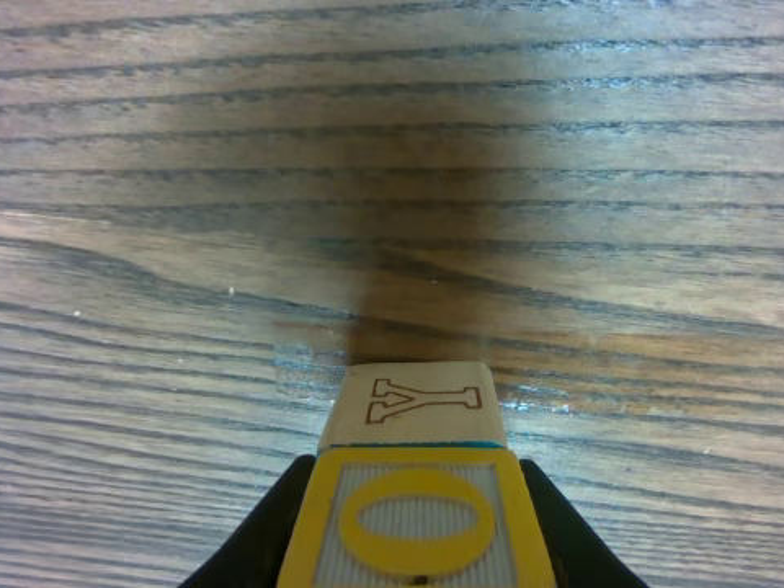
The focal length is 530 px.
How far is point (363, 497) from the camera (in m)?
0.071
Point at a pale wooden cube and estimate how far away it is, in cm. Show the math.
Pixel: (407, 402)
Endpoints: (333, 406), (498, 403)
Apparent size = √((498 − 333)² + (406 − 403)²) = 165 px
Real size ≈ 2.9 cm
Distance from the camera = focal length × real size / apparent size = 530 × 2.9 / 165 = 9.3 cm
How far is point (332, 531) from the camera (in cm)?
6.6
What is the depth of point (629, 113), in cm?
9.6
